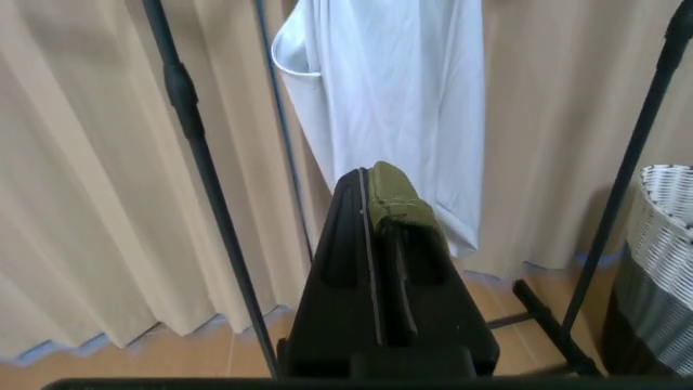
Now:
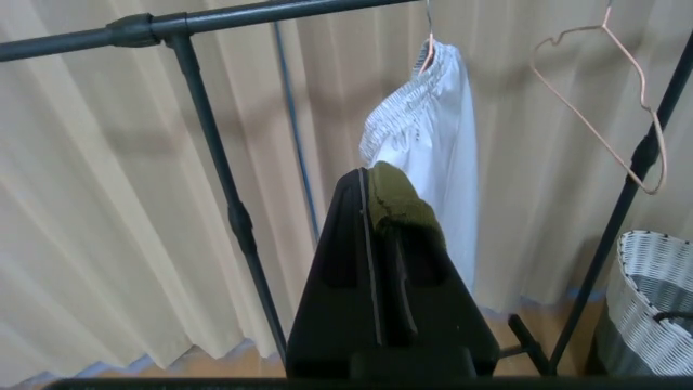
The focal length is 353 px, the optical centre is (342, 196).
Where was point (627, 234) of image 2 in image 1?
[647, 169]
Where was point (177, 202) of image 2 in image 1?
[126, 126]
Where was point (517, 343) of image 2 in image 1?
[523, 311]
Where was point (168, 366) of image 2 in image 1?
[126, 345]
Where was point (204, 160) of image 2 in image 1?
[154, 66]
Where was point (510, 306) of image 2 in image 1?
[515, 271]
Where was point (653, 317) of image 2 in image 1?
[691, 243]
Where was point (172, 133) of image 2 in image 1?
[113, 27]
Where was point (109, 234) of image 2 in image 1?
[47, 169]
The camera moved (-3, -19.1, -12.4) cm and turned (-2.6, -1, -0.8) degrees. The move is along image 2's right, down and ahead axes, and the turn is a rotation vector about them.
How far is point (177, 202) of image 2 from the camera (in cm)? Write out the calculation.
In image 1: (126, 126)
Lens distortion: small
With the camera's turn undone = (126, 126) rotated by (2.6, 1, 0.8) degrees = (133, 107)
Parallax in y = 107 - 202 = -95 px
Pixels from centre = 107 - 196 = -89 px
Depth = (focal length * move down - pixels from centre * move ahead) / parallax = (353 * (-19.1) - (-89) * (-12.4)) / (-95) = (-6742.3 - 1103.6) / (-95) = -7845.9 / (-95) = 82.6 cm
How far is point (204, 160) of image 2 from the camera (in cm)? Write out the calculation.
In image 1: (154, 66)
Lens distortion: small
With the camera's turn undone = (154, 66) rotated by (2.6, 1, 0.8) degrees = (160, 46)
Parallax in y = 46 - 160 = -114 px
Pixels from centre = 46 - 196 = -150 px
Depth = (focal length * move down - pixels from centre * move ahead) / parallax = (353 * (-19.1) - (-150) * (-12.4)) / (-114) = (-6742.3 - 1860) / (-114) = -8602.3 / (-114) = 75.5 cm
